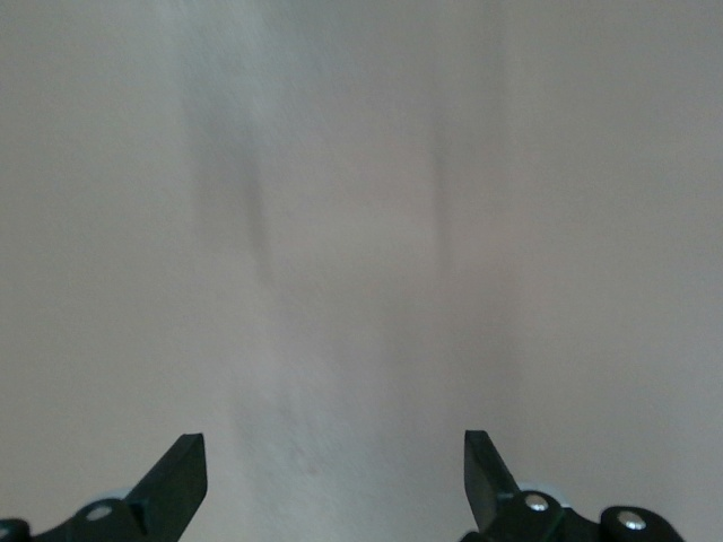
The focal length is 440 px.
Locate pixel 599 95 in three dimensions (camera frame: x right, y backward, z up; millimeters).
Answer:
(125, -231, 96)

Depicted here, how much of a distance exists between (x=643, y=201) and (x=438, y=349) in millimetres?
142

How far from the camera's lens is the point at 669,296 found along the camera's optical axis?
0.838 ft

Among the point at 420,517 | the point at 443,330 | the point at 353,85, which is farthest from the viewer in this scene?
the point at 420,517

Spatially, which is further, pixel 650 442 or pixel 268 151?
pixel 650 442

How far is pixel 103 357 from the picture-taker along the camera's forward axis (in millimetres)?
233

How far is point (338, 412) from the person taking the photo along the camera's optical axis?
0.250 meters

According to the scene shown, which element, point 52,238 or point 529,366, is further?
point 529,366

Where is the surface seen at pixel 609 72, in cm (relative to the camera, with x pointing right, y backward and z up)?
(12.9, -22.9, 10.7)

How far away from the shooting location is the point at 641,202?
0.244 meters

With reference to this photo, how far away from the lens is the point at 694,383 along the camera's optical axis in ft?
0.878

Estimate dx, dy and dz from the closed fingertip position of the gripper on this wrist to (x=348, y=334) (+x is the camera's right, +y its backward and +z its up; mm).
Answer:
(1, -78, 30)

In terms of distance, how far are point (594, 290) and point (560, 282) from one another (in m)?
0.022

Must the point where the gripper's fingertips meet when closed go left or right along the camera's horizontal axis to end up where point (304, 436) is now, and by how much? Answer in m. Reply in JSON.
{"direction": "left", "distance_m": 0.024}

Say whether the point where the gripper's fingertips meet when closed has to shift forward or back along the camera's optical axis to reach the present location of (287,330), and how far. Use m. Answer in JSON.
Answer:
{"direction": "forward", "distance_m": 0.075}

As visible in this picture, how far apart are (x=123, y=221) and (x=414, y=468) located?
0.212 m

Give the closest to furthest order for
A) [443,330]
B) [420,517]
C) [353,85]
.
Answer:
[353,85]
[443,330]
[420,517]

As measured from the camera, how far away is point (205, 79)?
0.213 metres

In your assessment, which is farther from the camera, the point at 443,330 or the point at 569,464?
the point at 569,464

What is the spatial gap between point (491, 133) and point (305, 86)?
0.099 m

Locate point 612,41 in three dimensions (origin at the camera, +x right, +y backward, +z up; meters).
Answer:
(0.130, -0.227, 0.123)

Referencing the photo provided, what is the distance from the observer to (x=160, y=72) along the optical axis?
0.691 feet

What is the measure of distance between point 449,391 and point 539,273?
84 millimetres

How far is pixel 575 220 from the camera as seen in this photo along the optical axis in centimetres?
24.2

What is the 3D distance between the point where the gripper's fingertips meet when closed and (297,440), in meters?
0.097

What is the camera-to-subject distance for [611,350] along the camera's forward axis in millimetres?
258

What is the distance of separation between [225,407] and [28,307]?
0.372ft
